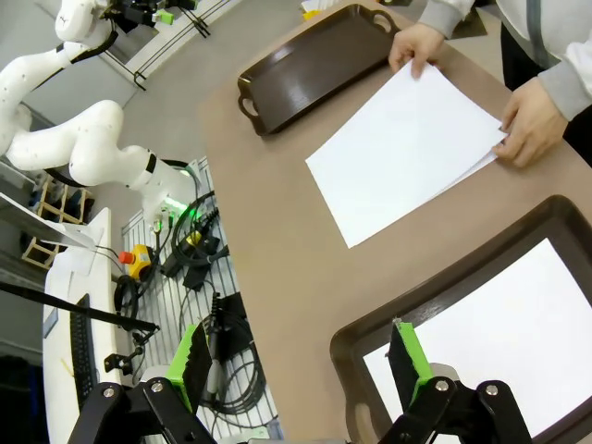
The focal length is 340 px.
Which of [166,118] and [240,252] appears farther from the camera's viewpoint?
[166,118]

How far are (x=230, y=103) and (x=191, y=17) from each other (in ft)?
11.872

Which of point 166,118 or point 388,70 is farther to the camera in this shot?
point 166,118

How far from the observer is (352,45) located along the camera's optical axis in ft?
2.257

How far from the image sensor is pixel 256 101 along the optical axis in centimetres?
77.4

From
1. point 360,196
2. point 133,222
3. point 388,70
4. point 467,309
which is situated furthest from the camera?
point 133,222

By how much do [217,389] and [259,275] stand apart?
30.6 cm

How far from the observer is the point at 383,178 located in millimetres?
525

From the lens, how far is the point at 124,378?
2.641 feet

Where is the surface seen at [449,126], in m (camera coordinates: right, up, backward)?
(0.250, 0.177, -0.498)

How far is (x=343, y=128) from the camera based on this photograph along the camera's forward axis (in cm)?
60.9

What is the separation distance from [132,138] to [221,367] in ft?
10.932

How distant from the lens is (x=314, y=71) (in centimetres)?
71.1

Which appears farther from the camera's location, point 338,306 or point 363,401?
point 338,306

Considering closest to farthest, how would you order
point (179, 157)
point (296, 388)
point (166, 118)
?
point (296, 388), point (179, 157), point (166, 118)

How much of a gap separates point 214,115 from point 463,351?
812 millimetres

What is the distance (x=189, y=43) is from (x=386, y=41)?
12.975 feet

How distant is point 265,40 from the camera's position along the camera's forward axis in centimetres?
270.1

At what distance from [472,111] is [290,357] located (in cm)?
49.9

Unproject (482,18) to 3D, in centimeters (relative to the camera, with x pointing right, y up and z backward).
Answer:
(118.2, 137.4, -159.5)

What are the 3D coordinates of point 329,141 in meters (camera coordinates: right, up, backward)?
(0.058, 0.170, -0.612)

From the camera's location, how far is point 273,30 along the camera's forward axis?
8.927 feet

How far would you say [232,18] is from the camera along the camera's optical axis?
10.961 feet
